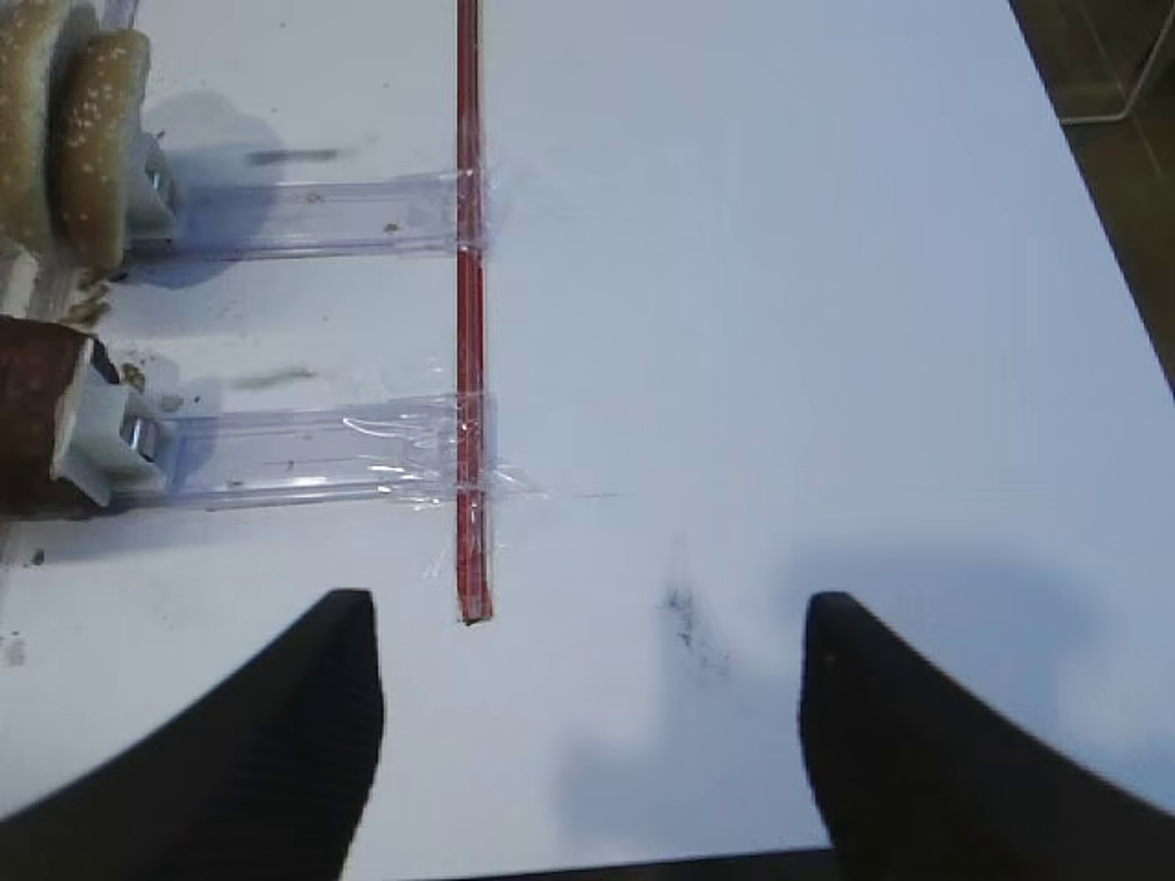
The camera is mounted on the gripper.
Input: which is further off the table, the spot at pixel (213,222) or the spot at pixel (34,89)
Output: It's the spot at pixel (34,89).
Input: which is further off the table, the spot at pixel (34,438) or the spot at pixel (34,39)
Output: The spot at pixel (34,39) is higher.
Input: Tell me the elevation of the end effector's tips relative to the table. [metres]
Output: The drop is 0.181 meters.
